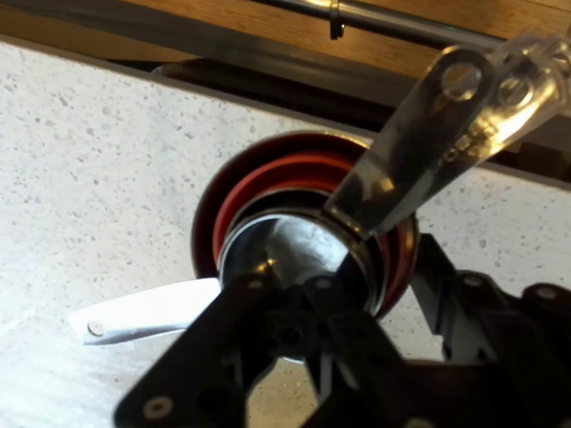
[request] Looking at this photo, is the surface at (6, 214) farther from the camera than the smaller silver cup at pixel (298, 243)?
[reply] Yes.
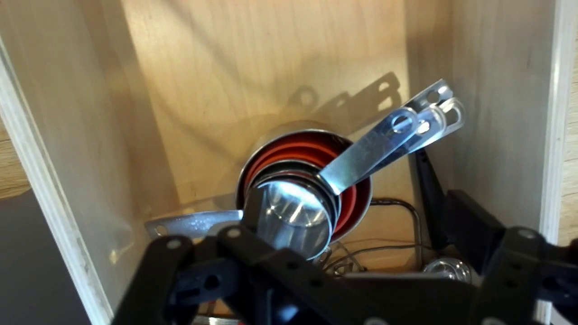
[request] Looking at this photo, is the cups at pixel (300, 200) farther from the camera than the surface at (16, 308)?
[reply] No.
